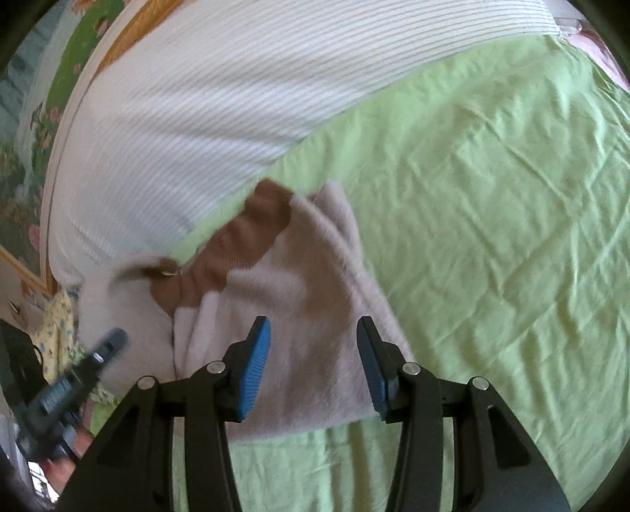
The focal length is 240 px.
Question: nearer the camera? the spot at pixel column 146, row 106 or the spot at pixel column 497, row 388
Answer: the spot at pixel column 497, row 388

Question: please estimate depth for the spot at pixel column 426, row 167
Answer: Close to 0.231 metres.

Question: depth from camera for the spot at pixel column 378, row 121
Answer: Looks like 0.284 metres.

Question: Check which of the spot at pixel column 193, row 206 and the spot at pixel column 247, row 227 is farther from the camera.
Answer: Looks like the spot at pixel column 193, row 206.

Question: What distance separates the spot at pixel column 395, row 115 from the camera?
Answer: I'd estimate 0.274 metres.

